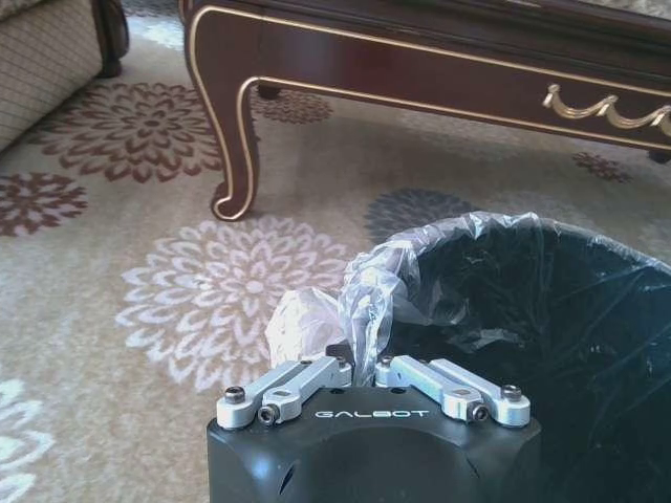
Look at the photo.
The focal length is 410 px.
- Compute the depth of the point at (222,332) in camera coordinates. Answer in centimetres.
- About 65.3 cm from the camera.
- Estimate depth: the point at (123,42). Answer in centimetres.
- Roughly 122.8 cm.
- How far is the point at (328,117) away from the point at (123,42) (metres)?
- It's about 0.653 m.
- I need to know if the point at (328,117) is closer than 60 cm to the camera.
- Nope.
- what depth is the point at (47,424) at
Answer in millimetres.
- About 510 mm from the camera.
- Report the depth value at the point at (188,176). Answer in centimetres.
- 94.6 cm or so.
